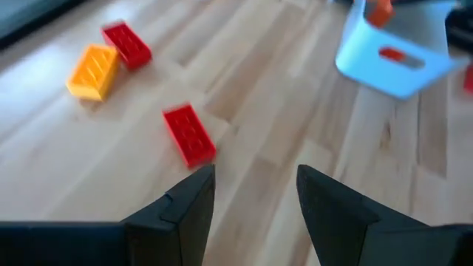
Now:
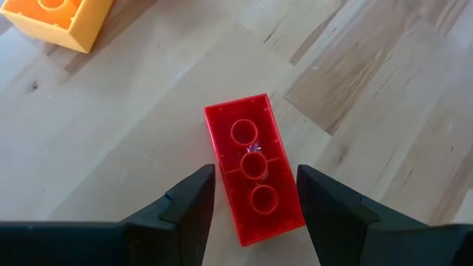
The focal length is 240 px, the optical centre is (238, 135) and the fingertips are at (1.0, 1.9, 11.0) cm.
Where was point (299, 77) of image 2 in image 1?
[210, 99]
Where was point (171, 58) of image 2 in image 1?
[144, 98]
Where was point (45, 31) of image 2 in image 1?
[84, 91]
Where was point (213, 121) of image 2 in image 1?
[168, 119]
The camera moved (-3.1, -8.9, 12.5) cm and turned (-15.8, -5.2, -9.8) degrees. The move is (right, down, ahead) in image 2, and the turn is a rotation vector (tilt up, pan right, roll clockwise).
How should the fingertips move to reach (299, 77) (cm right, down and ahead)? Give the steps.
Same point in image 1: (210, 99)
Lens distortion: small
Without the rotation = (210, 99) rotated by (15.8, 5.2, 9.8) degrees = (244, 24)
Disparity in x = 244 - 299 = -55 px
Pixels from centre = 244 - 238 = 6 px
Depth = (focal length × move right - pixels from centre × move ahead) / disparity = (240 × (-3.1) - 6 × 12.5) / (-55) = (-744 - 75) / (-55) = -819 / (-55) = 14.9 cm
Right of the camera = (x - centre x) × depth / focal length = (299 - 238) × 14.9 / 240 = 3.8 cm
Down from the camera = (y - centre y) × depth / focal length = (77 - 135) × 14.9 / 240 = -3.6 cm
Offset = (right, down, depth) - fingertips = (3.8, -3.6, 14.9) - (1.0, 1.9, 11.0) = (2.8, -5.5, 3.9) cm
If I closed now, would that point be between the fingertips? no
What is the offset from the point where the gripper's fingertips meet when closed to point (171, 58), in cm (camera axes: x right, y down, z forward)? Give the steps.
Same point in image 1: (144, 98)
Lens distortion: small
Without the rotation = (144, 98) rotated by (15.8, 5.2, 9.8) degrees = (175, 13)
Disparity in y = 13 - 58 = -45 px
Pixels from centre = 13 - 135 = -122 px
Depth = (focal length × move down - pixels from centre × move ahead) / disparity = (240 × (-8.9) - (-122) × 12.5) / (-45) = (-2136 - (-1525)) / (-45) = -611 / (-45) = 13.6 cm
Right of the camera = (x - centre x) × depth / focal length = (171 - 238) × 13.6 / 240 = -3.8 cm
Down from the camera = (y - centre y) × depth / focal length = (58 - 135) × 13.6 / 240 = -4.4 cm
Offset = (right, down, depth) - fingertips = (-3.8, -4.4, 13.6) - (1.0, 1.9, 11.0) = (-4.8, -6.3, 2.6) cm
If I closed now, would that point be between the fingertips? no
